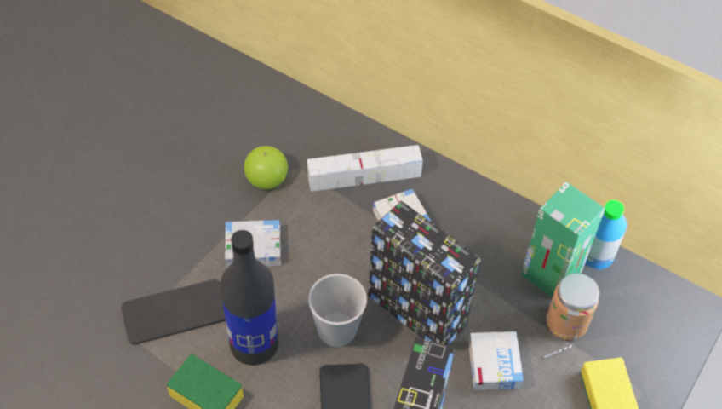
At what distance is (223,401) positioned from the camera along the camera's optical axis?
1629 mm

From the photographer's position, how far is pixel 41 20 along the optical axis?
211.1 centimetres

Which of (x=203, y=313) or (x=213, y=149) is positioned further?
(x=213, y=149)

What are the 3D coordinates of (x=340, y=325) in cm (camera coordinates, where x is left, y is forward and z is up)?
(3.0, 165.1, -18.1)

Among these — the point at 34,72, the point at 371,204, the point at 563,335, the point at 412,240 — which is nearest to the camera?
the point at 412,240

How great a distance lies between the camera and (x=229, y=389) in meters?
1.64

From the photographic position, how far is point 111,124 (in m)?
1.97

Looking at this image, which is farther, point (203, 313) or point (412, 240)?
point (203, 313)

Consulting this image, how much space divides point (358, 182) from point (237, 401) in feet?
1.47

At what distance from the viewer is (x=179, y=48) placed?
2.08 meters

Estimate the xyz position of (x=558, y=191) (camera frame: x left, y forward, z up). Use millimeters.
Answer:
(-299, 1674, 20)

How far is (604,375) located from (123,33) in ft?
3.58

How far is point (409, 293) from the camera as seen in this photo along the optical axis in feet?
5.48

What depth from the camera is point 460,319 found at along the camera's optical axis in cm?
170.2

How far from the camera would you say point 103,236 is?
1.84 m

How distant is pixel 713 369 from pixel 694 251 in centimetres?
77.6

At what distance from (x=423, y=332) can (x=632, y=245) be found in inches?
24.12

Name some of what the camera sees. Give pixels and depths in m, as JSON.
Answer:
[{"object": "bottle", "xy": [249, 303], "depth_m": 1.554}, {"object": "box", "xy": [262, 240], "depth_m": 1.804}]
